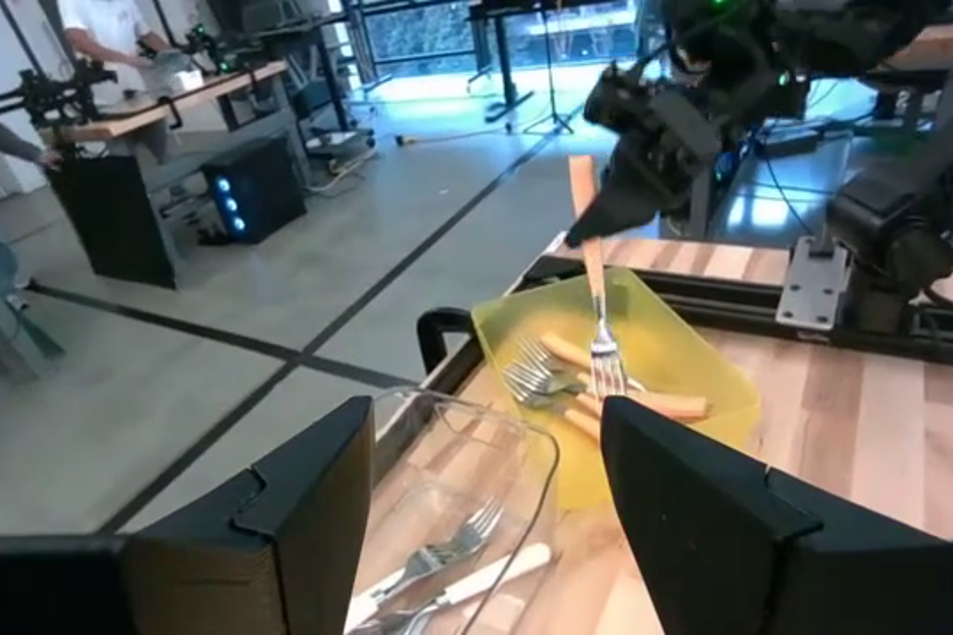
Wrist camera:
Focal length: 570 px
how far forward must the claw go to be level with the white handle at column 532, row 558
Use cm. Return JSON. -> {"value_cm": 25.6}
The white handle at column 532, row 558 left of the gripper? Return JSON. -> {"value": false}
